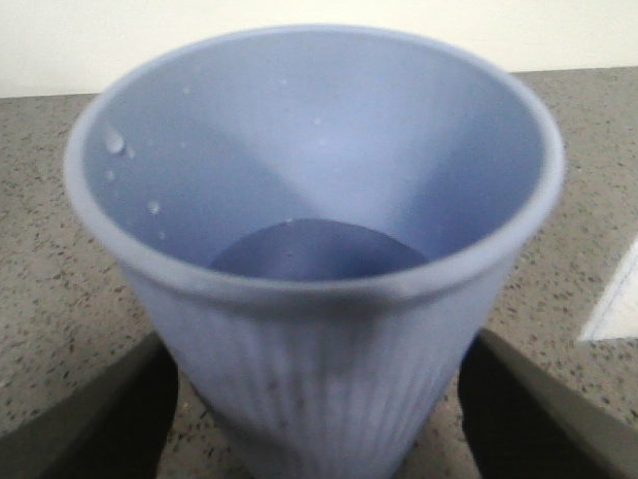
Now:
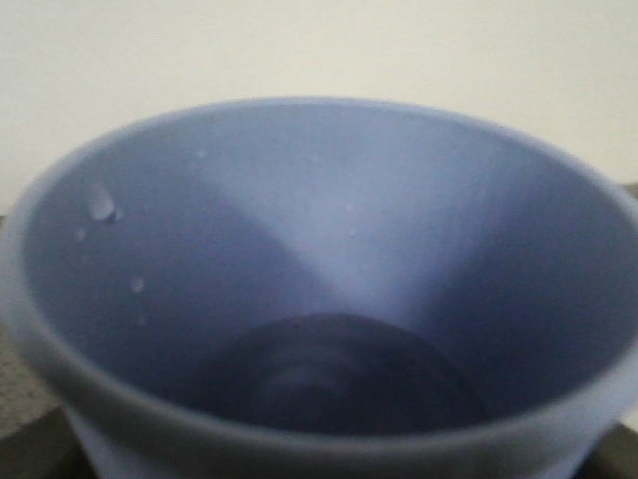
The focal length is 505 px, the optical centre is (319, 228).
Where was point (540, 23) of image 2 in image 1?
out of view
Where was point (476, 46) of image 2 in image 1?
out of view
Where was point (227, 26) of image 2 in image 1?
out of view
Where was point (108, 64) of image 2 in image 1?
out of view
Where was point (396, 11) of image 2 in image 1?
out of view
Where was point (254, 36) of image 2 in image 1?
out of view
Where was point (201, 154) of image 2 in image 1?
moved
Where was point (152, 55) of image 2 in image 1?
out of view
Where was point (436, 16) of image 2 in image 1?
out of view
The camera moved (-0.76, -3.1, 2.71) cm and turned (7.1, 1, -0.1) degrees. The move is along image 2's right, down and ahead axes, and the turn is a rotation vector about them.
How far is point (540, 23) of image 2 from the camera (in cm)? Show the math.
In image 1: out of view, so can't triangulate
Depth by eye ≈ 27.4 cm
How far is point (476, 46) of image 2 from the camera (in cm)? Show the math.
In image 1: out of view, so can't triangulate
Depth by eye ≈ 27.8 cm
